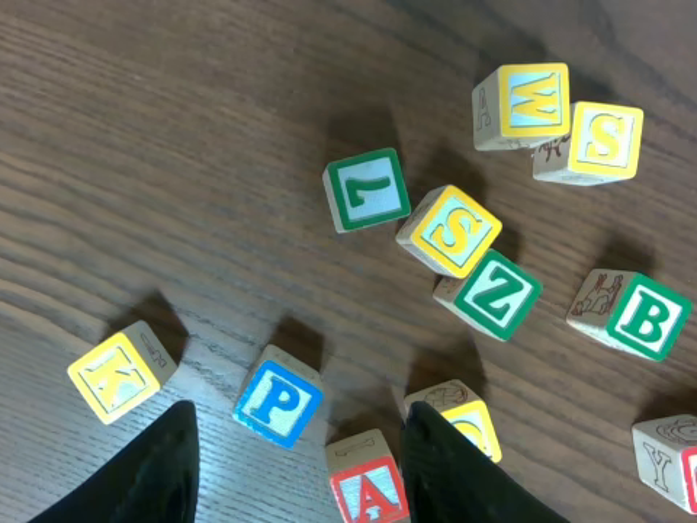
1. If a robot used the yellow block at <111, 375>'s position as its estimate of where the blue-lettered cube at <282, 387> is, which way would that estimate be off in the image, right or left?
Left.
2. Where would you grab the yellow block at <111, 375>, its left or right side, to pull it in toward the middle of the image?
Right.
